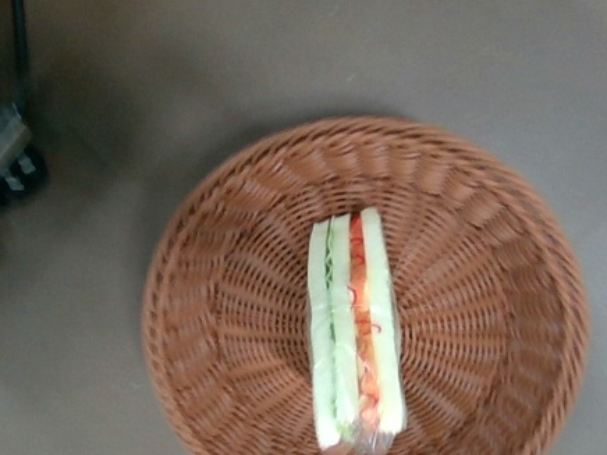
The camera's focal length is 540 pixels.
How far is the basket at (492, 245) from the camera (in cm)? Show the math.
Actual span ≈ 29.5 cm
Edges: (157, 388), (575, 263)
Span in pixels = √((575 − 157)² + (388 − 263)²) = 436 px
Depth = focal length × actual span / span in pixels = 540 × 29.5 / 436 = 36.5 cm
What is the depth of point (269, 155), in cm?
34.1
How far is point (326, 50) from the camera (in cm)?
36.7
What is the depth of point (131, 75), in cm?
38.1
